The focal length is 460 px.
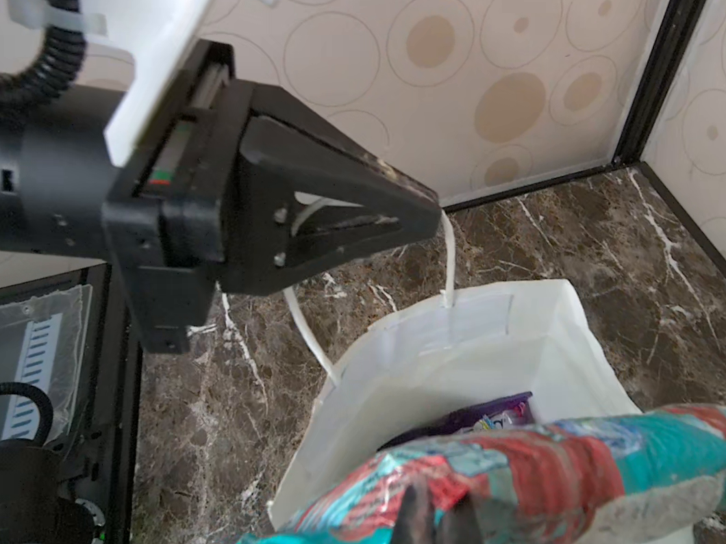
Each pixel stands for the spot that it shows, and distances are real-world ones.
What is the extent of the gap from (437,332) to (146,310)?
163 mm

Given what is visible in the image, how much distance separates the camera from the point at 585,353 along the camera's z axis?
24.6 cm

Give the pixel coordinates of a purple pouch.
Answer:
[483,417]

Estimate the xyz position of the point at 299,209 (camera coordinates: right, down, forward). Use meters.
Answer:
(-0.024, -0.025, 0.195)

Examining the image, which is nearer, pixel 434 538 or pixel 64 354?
pixel 434 538

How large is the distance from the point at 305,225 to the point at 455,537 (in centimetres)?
14.4

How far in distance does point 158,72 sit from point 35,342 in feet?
1.935

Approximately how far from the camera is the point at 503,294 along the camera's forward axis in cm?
25.4

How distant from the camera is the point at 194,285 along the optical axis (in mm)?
149

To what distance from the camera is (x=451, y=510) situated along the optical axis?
8.4cm

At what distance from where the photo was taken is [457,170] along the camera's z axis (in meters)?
0.663

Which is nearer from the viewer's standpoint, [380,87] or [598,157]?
[380,87]

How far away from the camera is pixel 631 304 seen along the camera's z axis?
0.520 meters

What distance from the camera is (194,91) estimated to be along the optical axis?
174 mm

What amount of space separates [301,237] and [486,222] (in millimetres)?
468

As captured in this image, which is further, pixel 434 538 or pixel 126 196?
pixel 126 196

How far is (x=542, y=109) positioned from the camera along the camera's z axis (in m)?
0.606

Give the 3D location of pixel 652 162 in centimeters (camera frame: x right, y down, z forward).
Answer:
(45.3, -16.0, 64.9)
